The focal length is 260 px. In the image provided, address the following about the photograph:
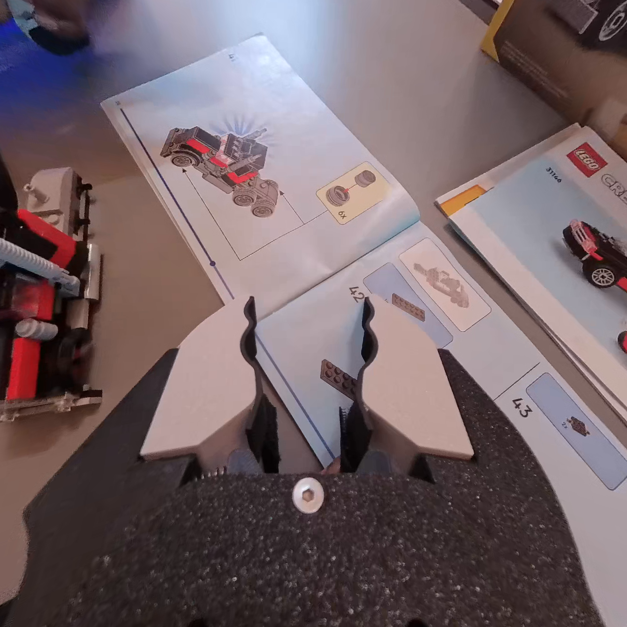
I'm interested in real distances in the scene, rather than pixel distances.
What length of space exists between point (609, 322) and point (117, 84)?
350mm

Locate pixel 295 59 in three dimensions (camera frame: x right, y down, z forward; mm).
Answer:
(-14, -192, 199)

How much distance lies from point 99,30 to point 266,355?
11.33 inches

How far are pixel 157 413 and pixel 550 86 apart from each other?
0.988ft

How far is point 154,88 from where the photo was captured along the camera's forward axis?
0.188m

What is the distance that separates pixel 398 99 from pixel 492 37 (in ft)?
0.291

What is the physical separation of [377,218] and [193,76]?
17.4 centimetres

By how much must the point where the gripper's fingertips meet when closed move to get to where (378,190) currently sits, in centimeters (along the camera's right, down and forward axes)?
(4.3, -7.0, 2.3)

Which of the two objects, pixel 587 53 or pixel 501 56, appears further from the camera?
pixel 501 56

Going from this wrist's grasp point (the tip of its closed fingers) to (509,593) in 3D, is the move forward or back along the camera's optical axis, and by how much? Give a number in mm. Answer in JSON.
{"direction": "back", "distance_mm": 105}

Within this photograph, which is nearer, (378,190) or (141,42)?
(378,190)

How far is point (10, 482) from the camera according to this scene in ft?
0.394

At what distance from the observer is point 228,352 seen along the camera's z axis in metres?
0.089

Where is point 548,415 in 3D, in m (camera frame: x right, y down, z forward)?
(0.118, 0.051, 0.132)

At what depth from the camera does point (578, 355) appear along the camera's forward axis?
5.46 inches

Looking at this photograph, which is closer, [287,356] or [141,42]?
[287,356]

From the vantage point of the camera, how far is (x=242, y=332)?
0.321ft

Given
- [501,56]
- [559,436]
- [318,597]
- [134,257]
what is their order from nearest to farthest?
1. [318,597]
2. [559,436]
3. [134,257]
4. [501,56]

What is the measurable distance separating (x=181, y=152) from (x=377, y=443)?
0.668 ft

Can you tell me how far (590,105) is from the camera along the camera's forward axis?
0.570 feet

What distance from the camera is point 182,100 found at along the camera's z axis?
0.186m

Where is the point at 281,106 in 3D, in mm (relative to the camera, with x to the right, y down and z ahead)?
(-23, -146, 186)

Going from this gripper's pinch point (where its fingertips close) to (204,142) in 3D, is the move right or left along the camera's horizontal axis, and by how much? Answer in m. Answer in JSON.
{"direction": "left", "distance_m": 0.071}

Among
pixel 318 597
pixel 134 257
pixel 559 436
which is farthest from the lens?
pixel 134 257

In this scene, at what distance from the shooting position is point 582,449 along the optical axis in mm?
127

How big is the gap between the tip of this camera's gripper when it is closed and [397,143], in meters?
0.127

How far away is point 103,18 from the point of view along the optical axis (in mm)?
208
